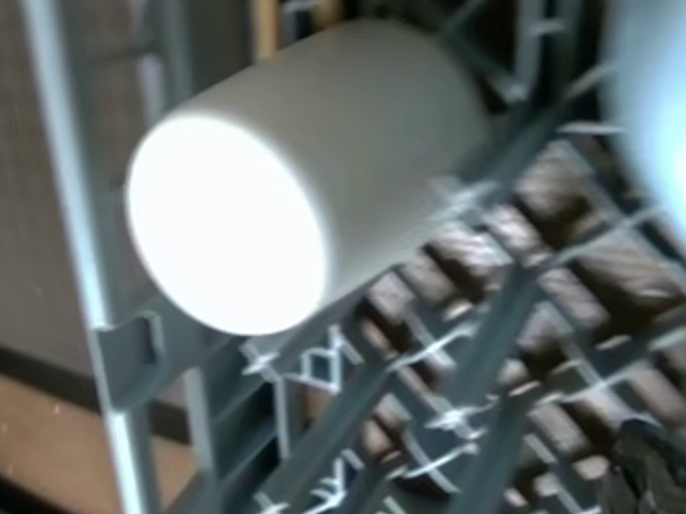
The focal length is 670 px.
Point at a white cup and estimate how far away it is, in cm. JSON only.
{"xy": [285, 197], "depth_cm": 13.8}
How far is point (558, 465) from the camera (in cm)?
24.4
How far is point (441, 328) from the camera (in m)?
0.237
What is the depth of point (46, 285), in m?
0.379
